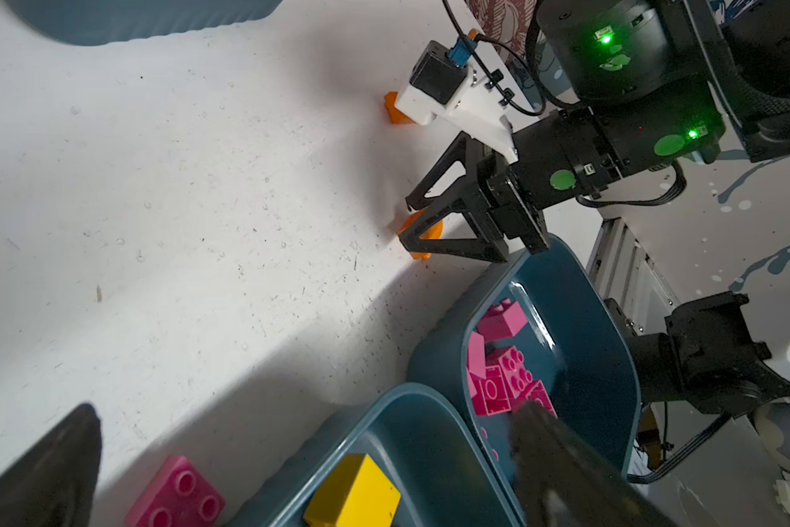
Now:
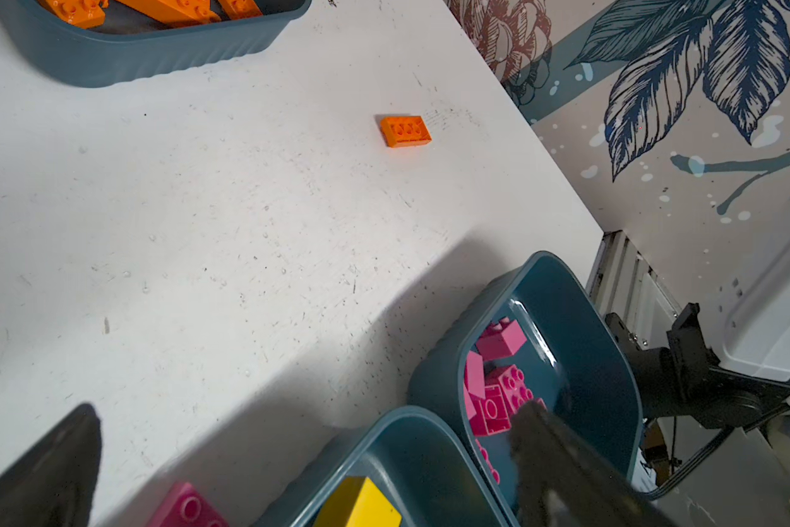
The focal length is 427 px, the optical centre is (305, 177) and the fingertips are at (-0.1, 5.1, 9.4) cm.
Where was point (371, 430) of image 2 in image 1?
[373, 408]
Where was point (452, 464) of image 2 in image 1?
[453, 443]
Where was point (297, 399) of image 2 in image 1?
[295, 374]
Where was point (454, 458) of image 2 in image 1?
[456, 436]
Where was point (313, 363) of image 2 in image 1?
[312, 339]
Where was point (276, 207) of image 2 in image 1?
[277, 179]
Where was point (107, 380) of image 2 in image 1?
[99, 349]
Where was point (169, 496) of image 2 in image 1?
[163, 470]
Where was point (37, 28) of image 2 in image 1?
out of view
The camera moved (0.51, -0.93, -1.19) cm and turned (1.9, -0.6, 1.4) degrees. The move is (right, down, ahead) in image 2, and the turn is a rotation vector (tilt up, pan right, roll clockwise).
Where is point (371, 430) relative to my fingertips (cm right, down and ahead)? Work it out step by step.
Match in image 1: (373, 408)
Lens distortion: small
Corrected for the turn = (373, 408) rotated by (-1.9, 0.6, -1.4) degrees = (385, 425)
Shift in x = 385 - 371 = 14 px
Pixels from centre = 385 - 305 = 80 px
Depth = (focal length × move right - pixels from centre × move ahead) / shift = (427 × 0.51 - 80 × (-1.19)) / 14 = (217.77 - (-95.2)) / 14 = 312.97 / 14 = 22.4 cm
Right of the camera ≈ 3.5 cm
Down from the camera ≈ 12.4 cm
Offset = (right, down, depth) - fingertips = (3.5, 12.4, 22.4) - (-0.1, 5.1, 9.4) = (3.6, 7.3, 13.0) cm
Between the fingers? no
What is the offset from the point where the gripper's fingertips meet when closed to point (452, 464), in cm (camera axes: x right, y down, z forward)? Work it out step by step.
Match in image 1: (453, 443)
Lens distortion: small
Corrected for the turn = (453, 443) rotated by (-1.9, 0.6, -1.4) degrees = (468, 460)
Shift in x = 468 - 452 = 16 px
Pixels from centre = 468 - 305 = 163 px
Depth = (focal length × move right - pixels from centre × move ahead) / shift = (427 × 0.51 - 163 × (-1.19)) / 16 = (217.77 - (-193.97)) / 16 = 411.74 / 16 = 25.7 cm
Right of the camera ≈ 8.9 cm
Down from the camera ≈ 16.2 cm
Offset = (right, down, depth) - fingertips = (8.9, 16.2, 25.7) - (-0.1, 5.1, 9.4) = (9.0, 11.1, 16.3) cm
Between the fingers? no
